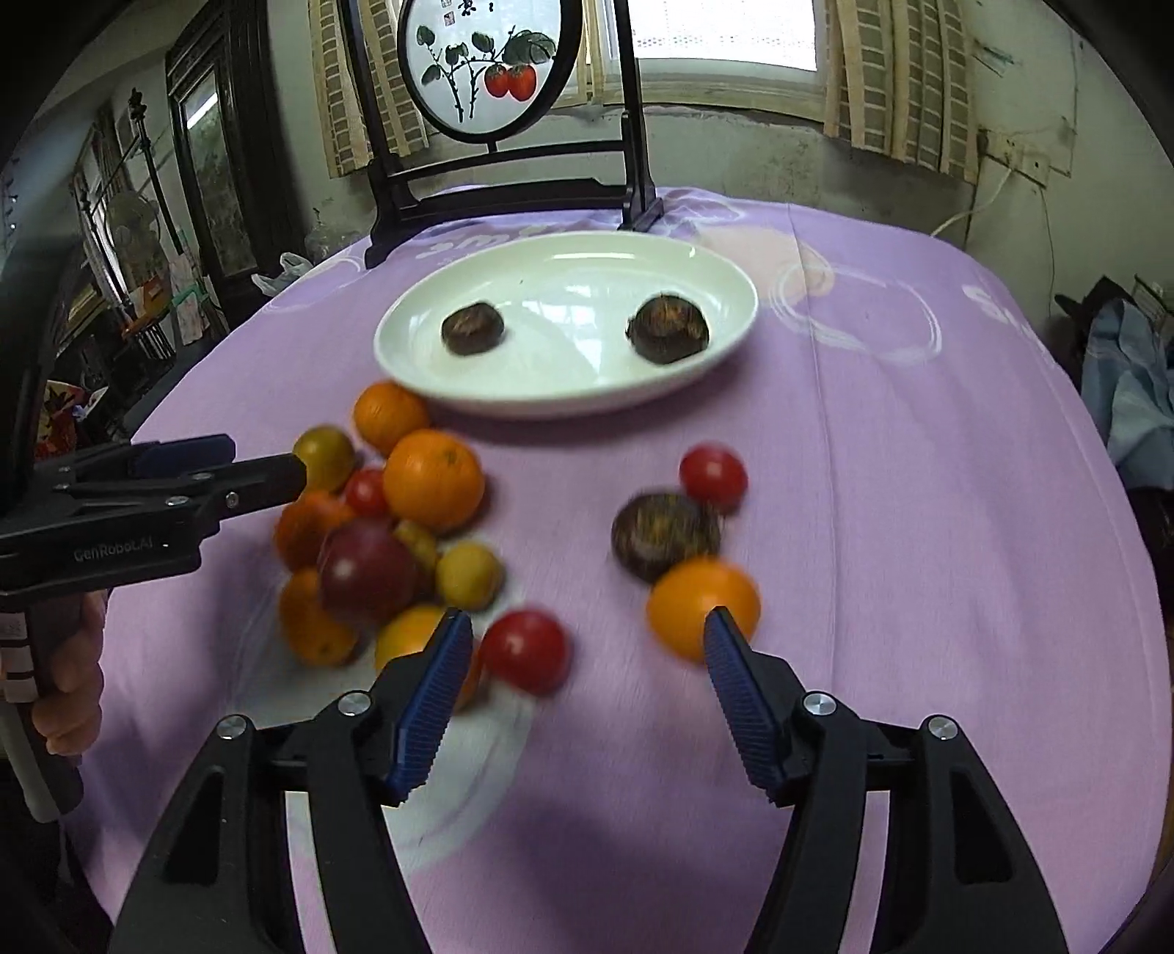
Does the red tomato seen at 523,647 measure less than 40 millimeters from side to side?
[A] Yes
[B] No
A

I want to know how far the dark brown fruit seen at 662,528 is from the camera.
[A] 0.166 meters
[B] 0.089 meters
A

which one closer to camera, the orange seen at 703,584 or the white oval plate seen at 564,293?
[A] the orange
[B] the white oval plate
A

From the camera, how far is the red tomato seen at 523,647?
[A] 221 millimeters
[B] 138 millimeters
B

